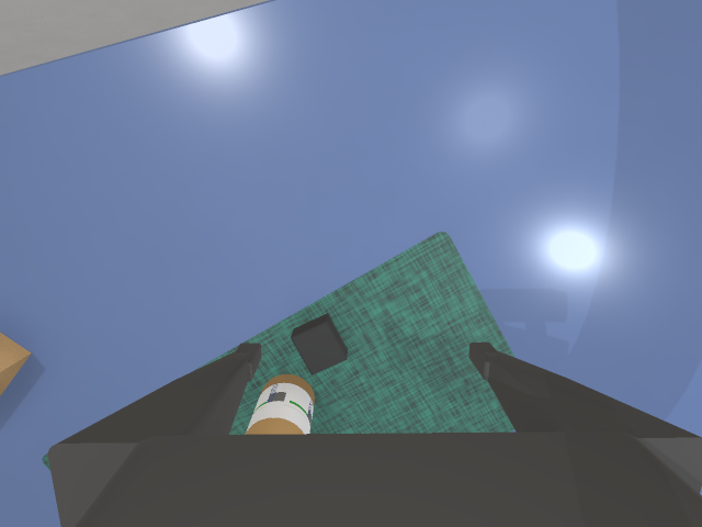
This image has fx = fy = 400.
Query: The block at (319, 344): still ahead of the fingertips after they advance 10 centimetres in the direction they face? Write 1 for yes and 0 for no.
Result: 1
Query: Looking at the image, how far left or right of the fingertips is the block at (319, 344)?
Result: 2.8 centimetres to the left
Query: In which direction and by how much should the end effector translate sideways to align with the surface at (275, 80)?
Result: 5.9 centimetres to the left
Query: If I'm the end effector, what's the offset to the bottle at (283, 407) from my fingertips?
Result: 5.7 centimetres to the left, then 11.7 centimetres down, then 14.5 centimetres forward
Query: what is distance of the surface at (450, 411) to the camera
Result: 38.2 centimetres
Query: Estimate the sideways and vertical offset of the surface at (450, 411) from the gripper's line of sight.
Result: 9.4 centimetres to the right, then 15.4 centimetres down
